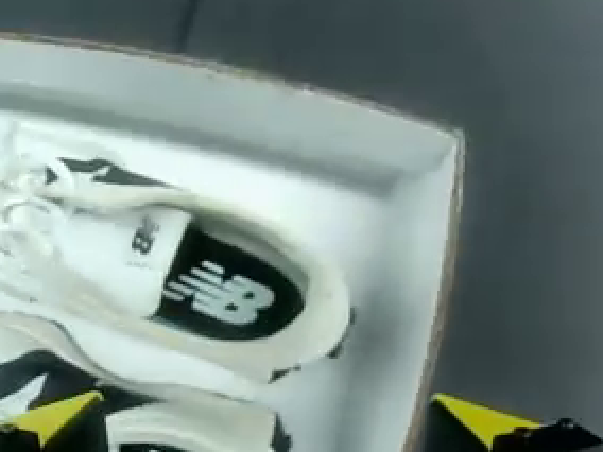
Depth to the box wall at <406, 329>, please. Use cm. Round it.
23 cm.
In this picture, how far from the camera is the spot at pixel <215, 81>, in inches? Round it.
8 in.
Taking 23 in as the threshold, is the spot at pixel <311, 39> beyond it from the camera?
No.
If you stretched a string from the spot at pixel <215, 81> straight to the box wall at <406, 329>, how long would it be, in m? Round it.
0.16 m.
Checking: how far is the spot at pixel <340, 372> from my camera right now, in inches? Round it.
11 in.
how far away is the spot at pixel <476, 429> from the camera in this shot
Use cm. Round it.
8 cm.
